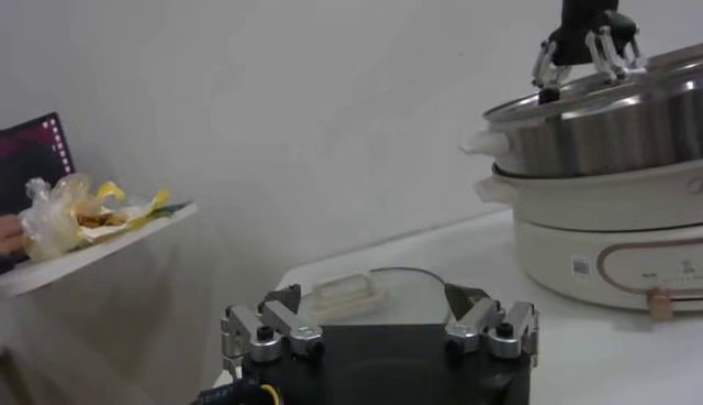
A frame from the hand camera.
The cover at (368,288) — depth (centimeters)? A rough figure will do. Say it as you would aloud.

fifty-one centimetres

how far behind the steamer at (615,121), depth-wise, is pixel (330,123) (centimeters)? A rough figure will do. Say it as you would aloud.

forty-four centimetres

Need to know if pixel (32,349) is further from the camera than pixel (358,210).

yep

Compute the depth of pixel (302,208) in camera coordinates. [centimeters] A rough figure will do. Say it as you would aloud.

eighty centimetres

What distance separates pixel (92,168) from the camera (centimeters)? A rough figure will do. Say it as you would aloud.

eighty-two centimetres

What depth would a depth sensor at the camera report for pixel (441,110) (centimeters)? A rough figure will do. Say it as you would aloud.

seventy-two centimetres

